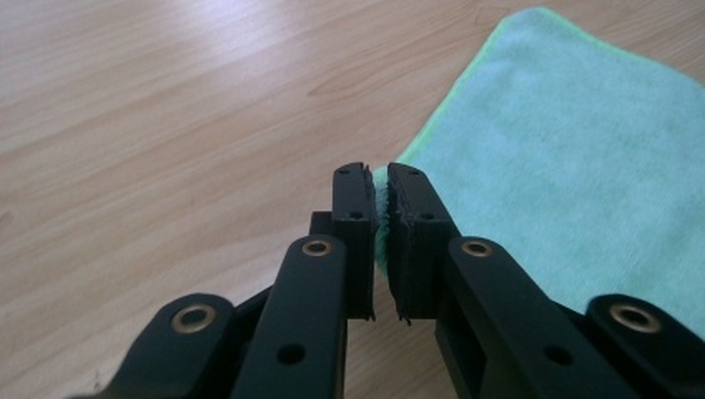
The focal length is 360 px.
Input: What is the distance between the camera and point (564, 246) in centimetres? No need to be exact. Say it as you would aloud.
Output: seventeen centimetres
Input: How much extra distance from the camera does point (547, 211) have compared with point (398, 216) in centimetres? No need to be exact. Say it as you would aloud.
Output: seven centimetres
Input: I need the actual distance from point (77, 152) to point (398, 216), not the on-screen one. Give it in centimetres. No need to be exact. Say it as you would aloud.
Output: seventeen centimetres
